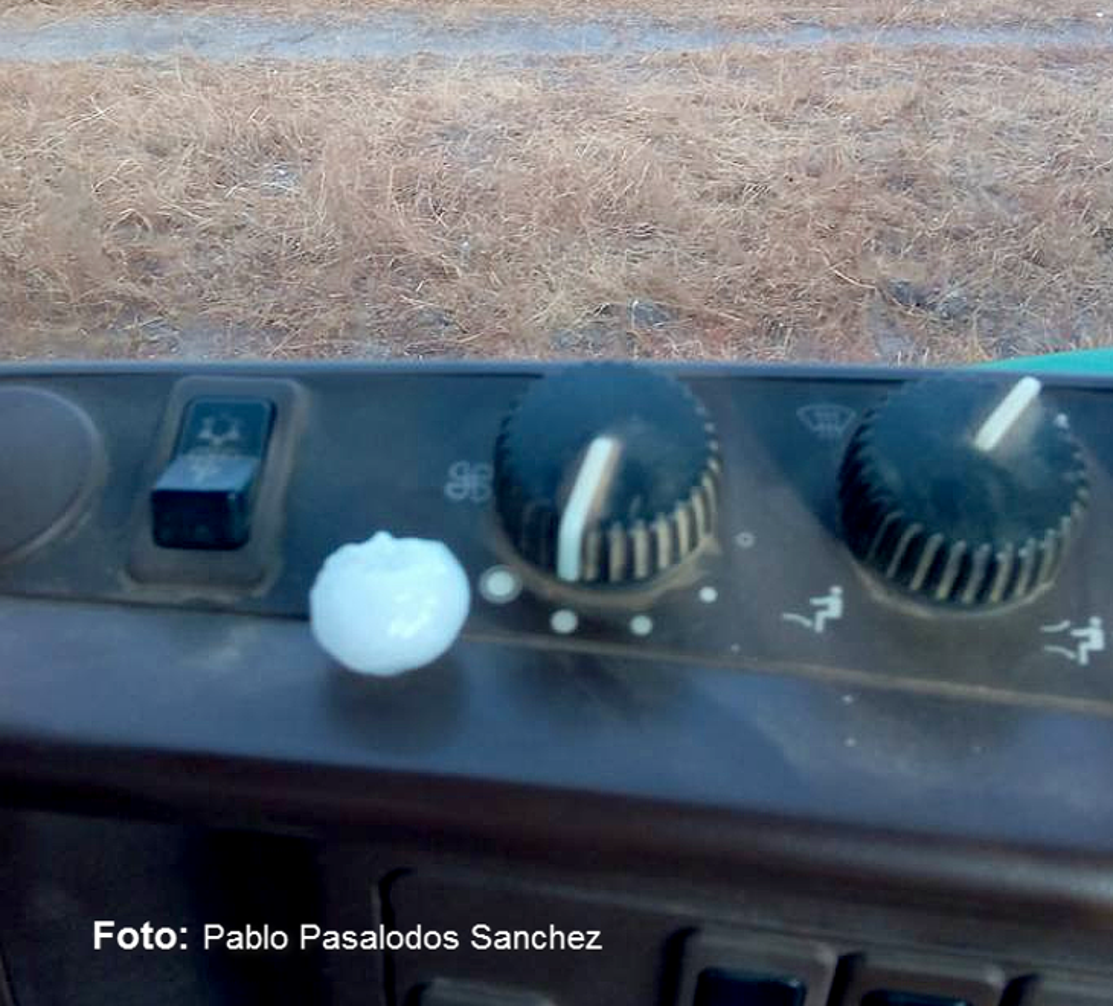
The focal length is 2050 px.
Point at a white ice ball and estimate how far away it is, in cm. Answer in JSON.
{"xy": [389, 604], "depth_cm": 33.3}
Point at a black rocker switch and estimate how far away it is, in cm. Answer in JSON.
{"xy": [212, 474], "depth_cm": 35.6}
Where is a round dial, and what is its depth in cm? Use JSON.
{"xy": [964, 490], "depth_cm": 33.4}
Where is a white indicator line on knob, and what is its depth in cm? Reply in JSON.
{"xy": [584, 505], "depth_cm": 33.3}
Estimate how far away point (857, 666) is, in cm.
34.1
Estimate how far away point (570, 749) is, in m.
0.331
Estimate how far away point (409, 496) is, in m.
0.366
